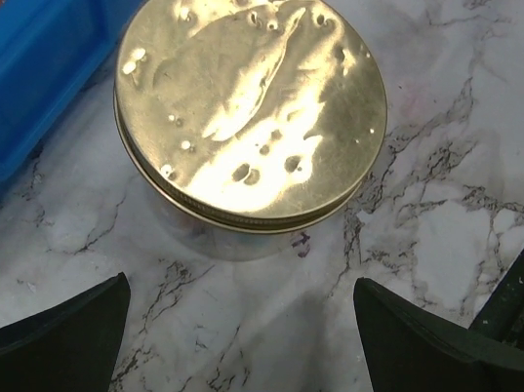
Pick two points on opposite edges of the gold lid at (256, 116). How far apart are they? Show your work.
Real span ≈ 7.9 cm
Edge pixels: (116, 116), (385, 116)
Apparent span = 385 - 116 = 269 px
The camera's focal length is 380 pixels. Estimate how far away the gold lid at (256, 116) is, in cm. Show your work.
Depth = focal length × real span / apparent span = 380 × 7.9 / 269 = 11.2 cm
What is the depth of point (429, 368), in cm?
8.5
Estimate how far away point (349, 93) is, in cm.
11.7
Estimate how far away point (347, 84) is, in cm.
11.8
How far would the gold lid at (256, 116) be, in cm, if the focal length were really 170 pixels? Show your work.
Depth = focal length × real span / apparent span = 170 × 7.9 / 269 = 5.0 cm
